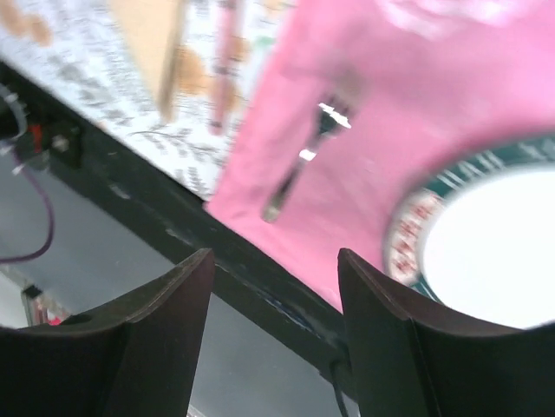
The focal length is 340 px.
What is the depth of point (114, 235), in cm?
47.1
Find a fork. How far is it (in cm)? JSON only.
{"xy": [336, 109], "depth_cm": 24.4}
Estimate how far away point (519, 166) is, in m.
0.205
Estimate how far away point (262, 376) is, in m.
0.496
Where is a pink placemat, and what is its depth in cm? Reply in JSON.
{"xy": [453, 95], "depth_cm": 20.5}
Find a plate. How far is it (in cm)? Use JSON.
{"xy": [471, 241], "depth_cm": 24.8}
